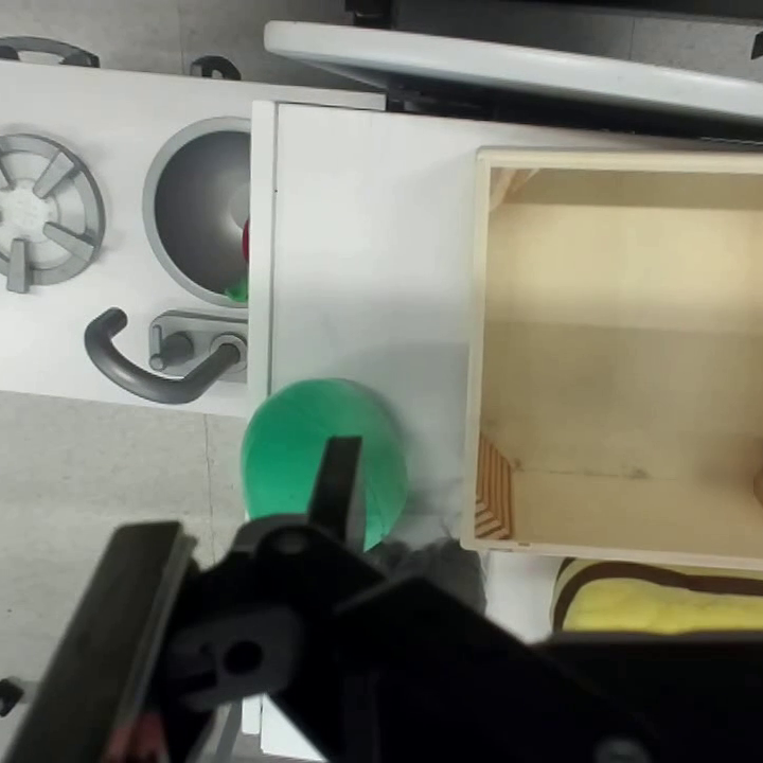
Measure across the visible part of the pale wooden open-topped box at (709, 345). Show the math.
Actual size ≈ 13.4 cm
Edges: (700, 564), (717, 153)
Size in pixels = √((717 - 700)² + (564 - 153)²) = 411 px
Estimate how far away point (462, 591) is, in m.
0.312
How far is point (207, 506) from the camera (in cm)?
127.8
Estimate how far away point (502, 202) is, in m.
0.286
